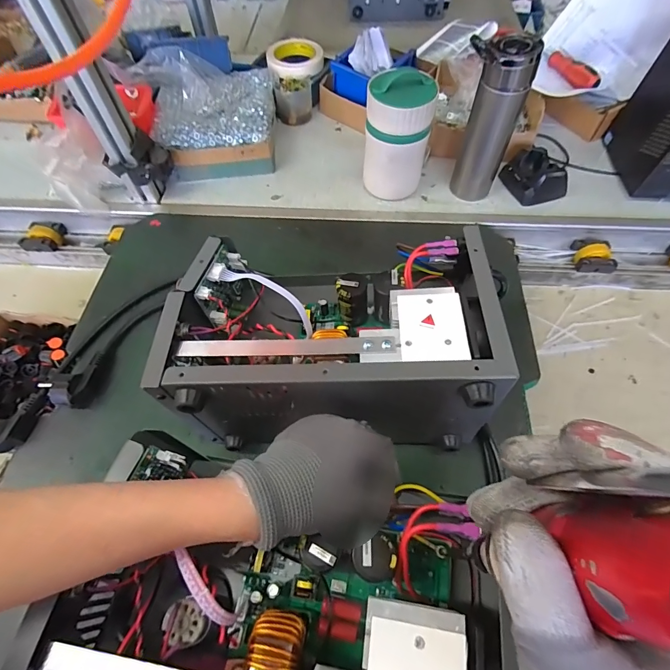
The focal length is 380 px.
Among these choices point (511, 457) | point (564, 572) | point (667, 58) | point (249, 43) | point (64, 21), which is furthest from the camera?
point (249, 43)

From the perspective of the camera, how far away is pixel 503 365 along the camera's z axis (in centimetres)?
26.8

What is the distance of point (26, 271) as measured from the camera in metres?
0.674

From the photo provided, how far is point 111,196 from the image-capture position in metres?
0.633

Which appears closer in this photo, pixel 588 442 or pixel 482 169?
pixel 588 442

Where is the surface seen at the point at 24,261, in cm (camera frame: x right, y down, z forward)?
(-53.9, -12.8, 65.3)

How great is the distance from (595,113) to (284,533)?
831mm

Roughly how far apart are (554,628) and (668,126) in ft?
2.318

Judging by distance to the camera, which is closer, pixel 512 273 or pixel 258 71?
pixel 512 273

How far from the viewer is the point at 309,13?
1044mm

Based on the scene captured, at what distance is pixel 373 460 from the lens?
0.884 feet

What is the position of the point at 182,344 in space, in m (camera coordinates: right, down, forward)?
(-0.128, 0.008, 0.315)

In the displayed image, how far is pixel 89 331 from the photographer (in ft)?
1.608

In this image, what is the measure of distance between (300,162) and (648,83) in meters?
0.571

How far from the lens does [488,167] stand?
579mm

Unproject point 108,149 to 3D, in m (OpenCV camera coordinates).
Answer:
(-0.323, -0.265, 0.536)

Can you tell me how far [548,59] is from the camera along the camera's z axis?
28.07 inches

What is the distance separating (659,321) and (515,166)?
1.086ft

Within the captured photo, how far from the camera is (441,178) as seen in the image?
64.6 centimetres

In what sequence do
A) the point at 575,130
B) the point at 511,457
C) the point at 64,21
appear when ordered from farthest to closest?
the point at 575,130
the point at 64,21
the point at 511,457

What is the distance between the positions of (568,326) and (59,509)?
2.095 ft

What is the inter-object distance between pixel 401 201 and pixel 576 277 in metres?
0.304

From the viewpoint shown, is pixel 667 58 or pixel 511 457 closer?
pixel 511 457
